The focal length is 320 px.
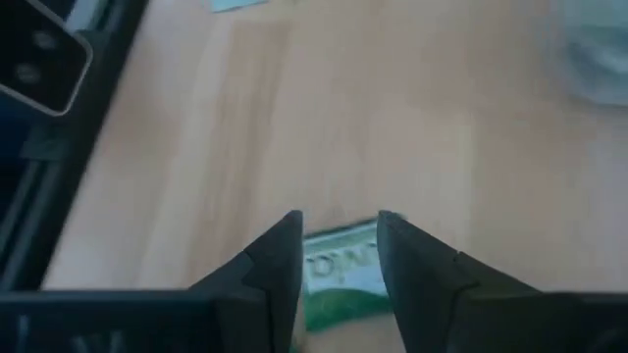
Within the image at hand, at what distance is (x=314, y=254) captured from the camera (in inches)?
5.14

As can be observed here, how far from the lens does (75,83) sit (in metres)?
0.157

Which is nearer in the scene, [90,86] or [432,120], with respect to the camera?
[432,120]

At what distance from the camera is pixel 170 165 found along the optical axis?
0.155 meters

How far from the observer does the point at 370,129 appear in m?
0.148

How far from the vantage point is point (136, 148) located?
160 mm

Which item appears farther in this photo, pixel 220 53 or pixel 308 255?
pixel 220 53

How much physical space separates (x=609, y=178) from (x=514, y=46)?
0.072 m

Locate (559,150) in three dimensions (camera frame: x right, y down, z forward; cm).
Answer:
(10.6, -1.1, 13.5)

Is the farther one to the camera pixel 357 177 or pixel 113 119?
pixel 113 119

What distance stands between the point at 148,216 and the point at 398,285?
0.119m

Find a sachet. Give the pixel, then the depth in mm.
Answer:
(342, 267), 127 mm

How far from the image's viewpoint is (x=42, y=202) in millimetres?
152

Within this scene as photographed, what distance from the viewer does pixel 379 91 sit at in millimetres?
153

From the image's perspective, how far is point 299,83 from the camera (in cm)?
16.0

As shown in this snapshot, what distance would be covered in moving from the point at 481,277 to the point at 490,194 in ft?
0.270

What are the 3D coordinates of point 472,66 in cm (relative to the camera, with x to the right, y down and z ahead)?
(7.6, -5.3, 15.1)

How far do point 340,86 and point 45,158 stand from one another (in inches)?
5.99
